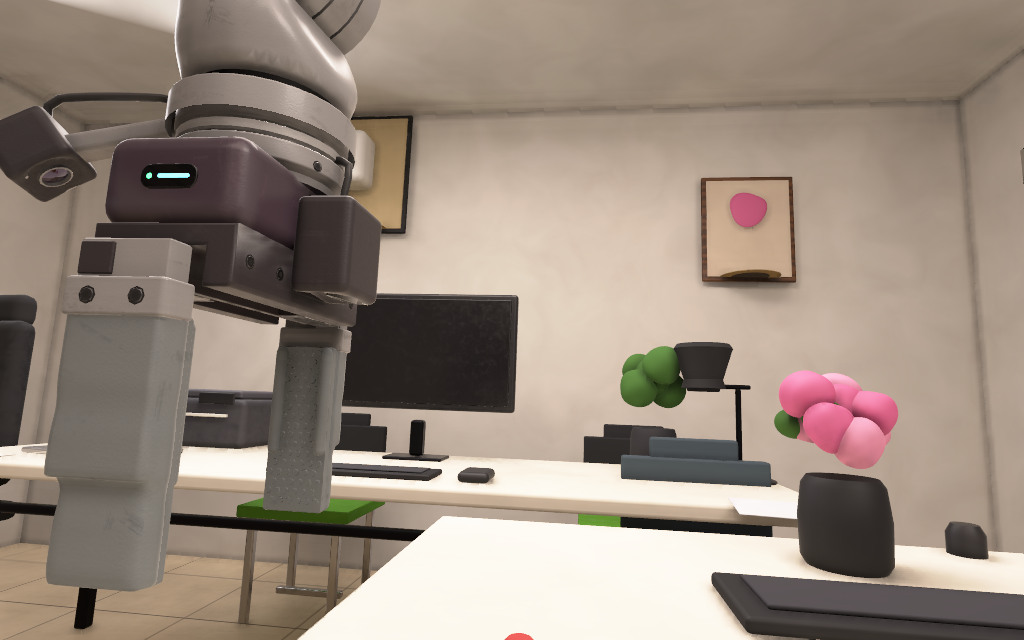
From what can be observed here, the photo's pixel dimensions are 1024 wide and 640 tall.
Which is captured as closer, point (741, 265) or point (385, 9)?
point (385, 9)

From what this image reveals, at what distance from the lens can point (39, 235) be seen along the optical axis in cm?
342.0

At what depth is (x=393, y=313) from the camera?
2104 millimetres

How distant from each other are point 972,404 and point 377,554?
3.238m

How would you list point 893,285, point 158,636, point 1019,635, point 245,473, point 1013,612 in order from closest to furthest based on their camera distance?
point 1019,635
point 1013,612
point 245,473
point 158,636
point 893,285

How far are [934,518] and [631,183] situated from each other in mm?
2331

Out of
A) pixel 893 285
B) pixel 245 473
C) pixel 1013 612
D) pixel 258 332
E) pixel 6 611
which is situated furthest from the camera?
pixel 258 332

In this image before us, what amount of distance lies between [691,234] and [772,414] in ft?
3.512

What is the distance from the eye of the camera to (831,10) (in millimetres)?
2403

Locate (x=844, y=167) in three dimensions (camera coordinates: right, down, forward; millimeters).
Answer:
(1854, -850, 3071)

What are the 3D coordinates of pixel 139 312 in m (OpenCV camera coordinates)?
(-0.101, -0.002, 0.150)

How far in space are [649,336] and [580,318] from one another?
39.4 centimetres

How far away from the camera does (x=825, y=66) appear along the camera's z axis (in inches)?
110.08

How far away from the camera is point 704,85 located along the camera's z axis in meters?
3.001

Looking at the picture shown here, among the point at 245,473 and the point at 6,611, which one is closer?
the point at 245,473

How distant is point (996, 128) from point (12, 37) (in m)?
5.004

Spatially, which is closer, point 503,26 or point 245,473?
point 245,473

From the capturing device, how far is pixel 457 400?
2026mm

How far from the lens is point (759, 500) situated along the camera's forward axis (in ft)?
4.517

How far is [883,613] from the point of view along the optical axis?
0.580m

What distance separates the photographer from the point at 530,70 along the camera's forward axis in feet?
9.590

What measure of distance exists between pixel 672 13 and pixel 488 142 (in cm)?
127.0

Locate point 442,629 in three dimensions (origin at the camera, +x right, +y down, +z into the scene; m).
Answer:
(-0.070, 0.312, 0.556)
